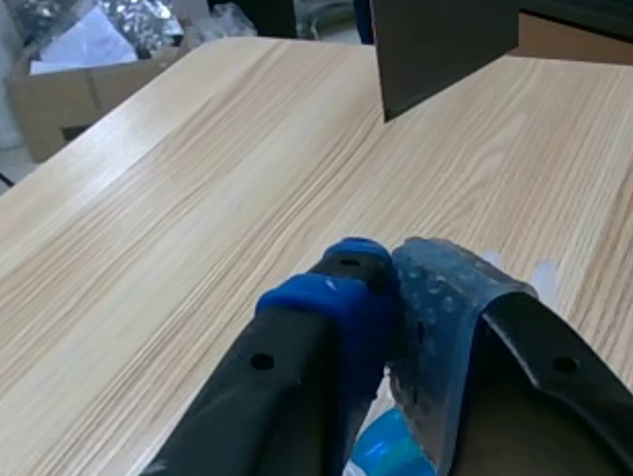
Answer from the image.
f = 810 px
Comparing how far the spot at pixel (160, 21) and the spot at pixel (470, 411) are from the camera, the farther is the spot at pixel (160, 21).
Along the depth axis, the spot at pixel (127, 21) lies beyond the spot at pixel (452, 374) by 2099 mm.
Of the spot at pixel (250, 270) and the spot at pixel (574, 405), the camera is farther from the spot at pixel (250, 270).
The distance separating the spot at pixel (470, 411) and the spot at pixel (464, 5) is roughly 103 mm.
